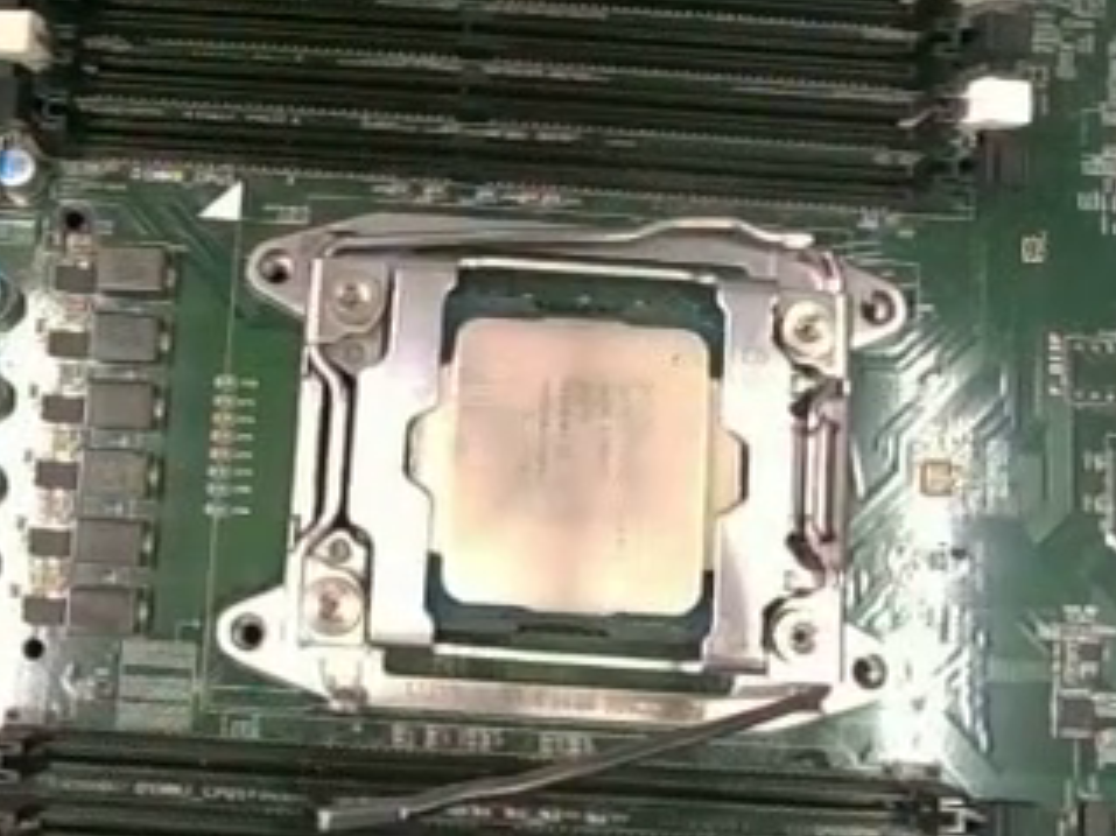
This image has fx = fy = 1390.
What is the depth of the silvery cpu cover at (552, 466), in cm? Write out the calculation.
True span ~ 8.2 cm
Edges: (299, 457), (844, 478)
Span in pixels = sqrt((844 - 299)**2 + (478 - 457)**2) = 545 px
Distance = focal length * true span / span in pixels = 1390 * 8.2 / 545 = 20.9 cm
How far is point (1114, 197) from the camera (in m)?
0.220
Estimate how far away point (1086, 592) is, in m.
0.212
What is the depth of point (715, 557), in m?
0.204
